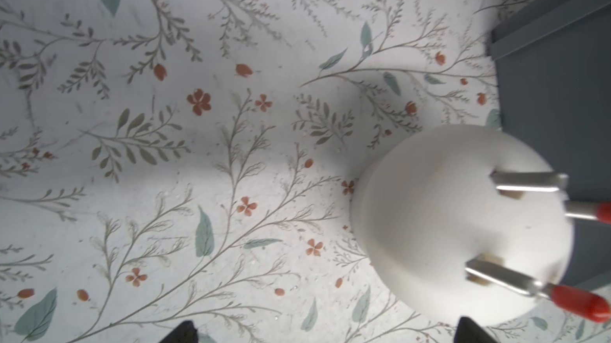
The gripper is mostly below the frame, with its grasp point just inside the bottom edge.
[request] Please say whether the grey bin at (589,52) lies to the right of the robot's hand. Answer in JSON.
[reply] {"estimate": true}
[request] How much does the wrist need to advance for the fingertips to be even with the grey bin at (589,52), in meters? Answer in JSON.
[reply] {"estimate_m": 0.144}
